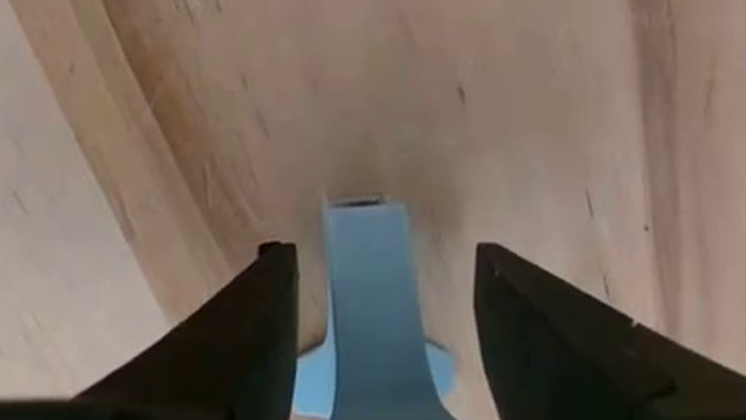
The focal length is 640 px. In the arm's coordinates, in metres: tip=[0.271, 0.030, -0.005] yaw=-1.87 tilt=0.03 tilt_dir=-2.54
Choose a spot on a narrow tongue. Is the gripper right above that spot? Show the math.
Narrow tongue: at (358, 229)
Where the gripper would land: (392, 279)
Offset right in the picture ≈ -0.007 m
Offset up in the picture ≈ 0.012 m
Picture right, in the arm's axes = (cos(yaw), sin(yaw)) = (cos(-1.87), sin(-1.87)) = (-0.295, -0.956)
Picture up, in the arm's axes = (-sin(yaw), cos(yaw)) = (0.956, -0.295)
Move = offset right × picture right + offset up × picture up = -0.007 × (-0.295, -0.956) + 0.012 × (0.956, -0.295) = (0.014, 0.003) m
Target = tip + move = (0.271, 0.030) + (0.014, 0.003) = (0.285, 0.033) m
Distance to move = √(0.014² + 0.003²) = 0.014 m
Lined up (within 0.02 m)? 0.014 < 0.02, so yes
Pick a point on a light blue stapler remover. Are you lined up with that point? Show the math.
Light blue stapler remover: at (366, 308)
Where the gripper would land: (392, 279)
Offset right in the picture ≈ -0.006 m
Offset up in the picture ≈ 0.005 m (as if seen from straight overhead; perspective puts the point's pixel below the landing spot)
Picture right, in the arm's axes = (cos(yaw), sin(yaw)) = (cos(-1.87), sin(-1.87)) = (-0.295, -0.956)
Picture up, in the arm's axes = (-sin(yaw), cos(yaw)) = (0.956, -0.295)
Move = offset right × picture right + offset up × picture up = -0.006 × (-0.295, -0.956) + 0.005 × (0.956, -0.295) = (0.007, 0.004) m
Target = tip + move = (0.271, 0.030) + (0.007, 0.004) = (0.278, 0.034) m
Distance to move = √(0.007² + 0.004²) = 0.008 m
Lined up (within 0.02 m)? 0.008 < 0.02, so yes
